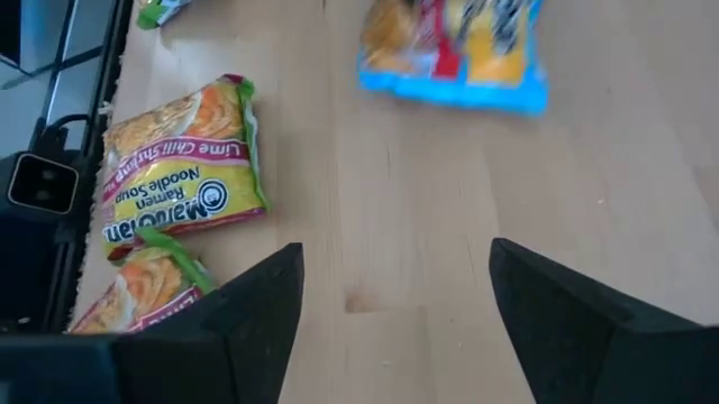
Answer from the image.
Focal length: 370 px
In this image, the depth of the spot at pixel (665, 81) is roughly 19 centimeters.
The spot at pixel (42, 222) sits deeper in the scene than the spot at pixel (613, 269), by 13 centimeters.
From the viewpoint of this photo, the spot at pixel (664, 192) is 18 centimeters away.
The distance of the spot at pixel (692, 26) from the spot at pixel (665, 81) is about 4 centimeters.
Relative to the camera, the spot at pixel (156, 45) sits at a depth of 36 centimeters.
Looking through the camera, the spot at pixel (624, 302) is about 7 centimeters away.
